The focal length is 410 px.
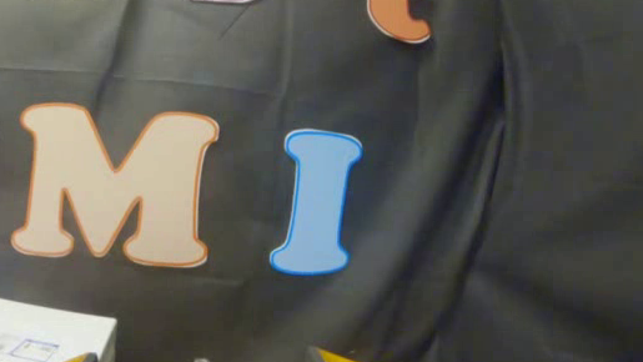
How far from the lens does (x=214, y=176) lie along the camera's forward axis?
707mm

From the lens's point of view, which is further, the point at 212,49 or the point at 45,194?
the point at 212,49

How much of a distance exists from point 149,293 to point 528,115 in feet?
3.03

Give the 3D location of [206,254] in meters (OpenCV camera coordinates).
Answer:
(-0.205, 0.152, 0.693)

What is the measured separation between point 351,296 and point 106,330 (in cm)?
48.0

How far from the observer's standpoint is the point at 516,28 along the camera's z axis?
2.929 ft

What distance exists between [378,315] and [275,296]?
24.1 centimetres

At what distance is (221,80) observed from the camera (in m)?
0.72

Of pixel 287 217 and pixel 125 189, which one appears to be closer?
pixel 125 189

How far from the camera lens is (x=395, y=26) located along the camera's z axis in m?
0.85

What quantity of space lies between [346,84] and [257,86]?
0.610 ft

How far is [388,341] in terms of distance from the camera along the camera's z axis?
838 millimetres

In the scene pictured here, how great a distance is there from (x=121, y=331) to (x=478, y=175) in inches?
33.38

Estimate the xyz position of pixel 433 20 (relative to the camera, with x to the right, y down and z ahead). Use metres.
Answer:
(0.306, -0.437, 0.898)

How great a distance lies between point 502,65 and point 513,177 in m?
0.32

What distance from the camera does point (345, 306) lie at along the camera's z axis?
0.79 metres

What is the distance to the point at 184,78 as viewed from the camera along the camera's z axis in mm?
702

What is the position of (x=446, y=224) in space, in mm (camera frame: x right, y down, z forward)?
(289, 105, 875)

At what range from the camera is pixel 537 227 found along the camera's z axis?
2.561 ft

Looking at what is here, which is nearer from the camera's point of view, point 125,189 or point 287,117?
point 125,189

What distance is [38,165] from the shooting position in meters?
0.59
